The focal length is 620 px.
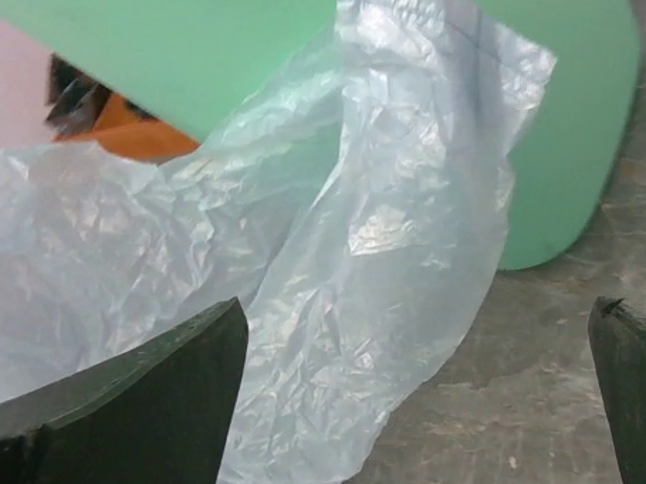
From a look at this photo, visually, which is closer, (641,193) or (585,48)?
(585,48)

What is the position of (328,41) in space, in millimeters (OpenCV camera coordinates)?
(2, -60, 188)

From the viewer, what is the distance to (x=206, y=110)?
9.62 inches

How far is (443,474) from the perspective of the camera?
1.020 ft

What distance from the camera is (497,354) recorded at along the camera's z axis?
320 millimetres

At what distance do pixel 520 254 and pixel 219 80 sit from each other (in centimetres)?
17.4

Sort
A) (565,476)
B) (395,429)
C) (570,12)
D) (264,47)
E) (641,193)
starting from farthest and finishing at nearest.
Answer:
(395,429) → (641,193) → (565,476) → (570,12) → (264,47)

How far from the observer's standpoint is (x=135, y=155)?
2.236 ft

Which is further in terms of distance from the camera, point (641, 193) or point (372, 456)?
point (372, 456)

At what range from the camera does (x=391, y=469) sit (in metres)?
0.333

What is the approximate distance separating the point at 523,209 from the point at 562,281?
0.205ft

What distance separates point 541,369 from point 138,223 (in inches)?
7.94

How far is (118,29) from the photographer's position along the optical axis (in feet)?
0.671

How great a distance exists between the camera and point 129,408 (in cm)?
9.7

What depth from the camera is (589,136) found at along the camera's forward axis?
28.5 centimetres

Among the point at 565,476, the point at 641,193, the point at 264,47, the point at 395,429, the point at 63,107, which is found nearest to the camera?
the point at 264,47

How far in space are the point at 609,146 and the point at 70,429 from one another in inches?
11.62

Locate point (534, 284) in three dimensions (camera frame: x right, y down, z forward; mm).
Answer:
(116, 23, 323)

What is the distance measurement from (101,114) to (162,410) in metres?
0.632

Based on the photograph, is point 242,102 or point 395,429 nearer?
point 242,102

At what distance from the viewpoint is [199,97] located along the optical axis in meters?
0.235

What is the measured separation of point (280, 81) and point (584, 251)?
196mm

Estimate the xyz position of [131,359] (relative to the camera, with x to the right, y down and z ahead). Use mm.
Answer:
(-32, 20, 110)
